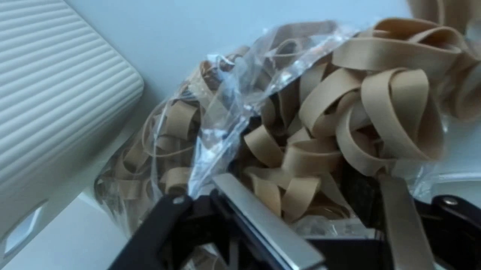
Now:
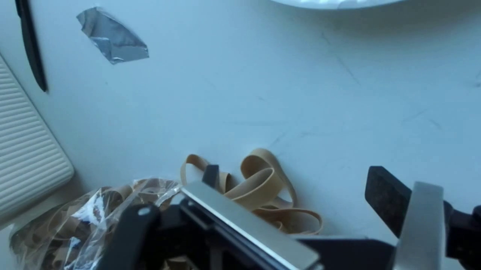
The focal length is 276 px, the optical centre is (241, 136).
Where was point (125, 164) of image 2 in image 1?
[227, 28]
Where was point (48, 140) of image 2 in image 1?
[100, 44]
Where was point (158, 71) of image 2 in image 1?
out of view
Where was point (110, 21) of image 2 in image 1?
out of view
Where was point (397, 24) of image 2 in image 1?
out of view
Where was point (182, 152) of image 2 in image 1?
out of view
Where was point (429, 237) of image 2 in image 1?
on the gripper
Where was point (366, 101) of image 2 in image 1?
out of view
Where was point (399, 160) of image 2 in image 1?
out of view
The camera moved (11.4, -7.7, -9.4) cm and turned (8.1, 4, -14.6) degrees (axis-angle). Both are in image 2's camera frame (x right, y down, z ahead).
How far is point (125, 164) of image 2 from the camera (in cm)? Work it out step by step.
Same point in image 1: (227, 28)
Lens distortion: small
Corrected for the turn = (227, 28) rotated by (-8.1, -4, 14.6) degrees = (231, 68)
Shift in x = 231 - 125 = 106 px
Pixels from centre = 231 - 241 = -10 px
Depth = (focal length * move right - pixels from centre * move ahead) / shift = (276 * 11.4 - (-10) * (-9.4)) / 106 = (3146.4 - 94) / 106 = 3052.4 / 106 = 28.8 cm
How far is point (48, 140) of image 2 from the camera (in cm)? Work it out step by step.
Same point in image 1: (100, 44)
Lens distortion: small
Corrected for the turn = (100, 44) rotated by (-8.1, -4, 14.6) degrees = (105, 49)
Shift in y = 49 - 140 = -91 px
Pixels from centre = 49 - 136 = -87 px
Depth = (focal length * move down - pixels from centre * move ahead) / shift = (276 * (-7.7) - (-87) * (-9.4)) / (-91) = (-2125.2 - 817.8) / (-91) = -2943 / (-91) = 32.3 cm
